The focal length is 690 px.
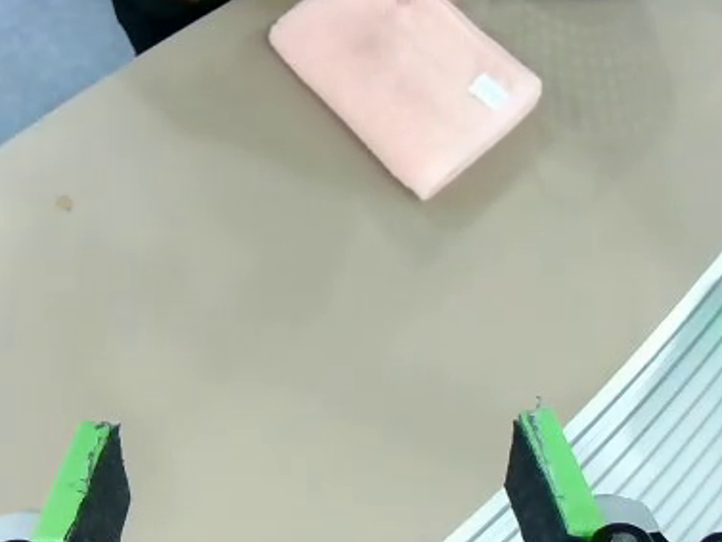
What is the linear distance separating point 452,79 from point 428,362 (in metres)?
0.295

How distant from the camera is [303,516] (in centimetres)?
61.8

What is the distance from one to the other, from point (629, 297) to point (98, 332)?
558 mm

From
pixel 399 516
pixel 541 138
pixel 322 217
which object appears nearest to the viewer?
pixel 399 516

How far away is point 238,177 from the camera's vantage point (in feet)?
2.300

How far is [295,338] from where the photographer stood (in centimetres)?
66.5

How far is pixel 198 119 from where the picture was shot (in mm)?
713

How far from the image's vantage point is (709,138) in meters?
0.814

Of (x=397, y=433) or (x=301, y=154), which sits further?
(x=301, y=154)

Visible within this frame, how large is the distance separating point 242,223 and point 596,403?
1.627ft

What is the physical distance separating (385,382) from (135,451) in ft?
0.813

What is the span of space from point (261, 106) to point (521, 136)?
294 mm

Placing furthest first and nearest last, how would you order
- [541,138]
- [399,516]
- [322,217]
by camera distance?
[541,138]
[322,217]
[399,516]

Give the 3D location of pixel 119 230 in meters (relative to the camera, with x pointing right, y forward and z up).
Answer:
(-0.241, 0.666, 0.039)

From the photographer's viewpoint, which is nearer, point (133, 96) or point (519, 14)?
point (133, 96)

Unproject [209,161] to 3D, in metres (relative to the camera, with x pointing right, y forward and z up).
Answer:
(-0.156, 0.702, 0.113)

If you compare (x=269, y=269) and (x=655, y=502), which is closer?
(x=269, y=269)

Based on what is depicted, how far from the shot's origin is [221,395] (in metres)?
0.638

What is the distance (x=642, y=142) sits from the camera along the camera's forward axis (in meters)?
0.793

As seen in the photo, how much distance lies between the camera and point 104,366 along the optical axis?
627mm

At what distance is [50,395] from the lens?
61.1 centimetres

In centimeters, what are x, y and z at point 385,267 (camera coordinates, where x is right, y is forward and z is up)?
(2.5, 69.9, 0.4)

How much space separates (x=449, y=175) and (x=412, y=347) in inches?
6.89
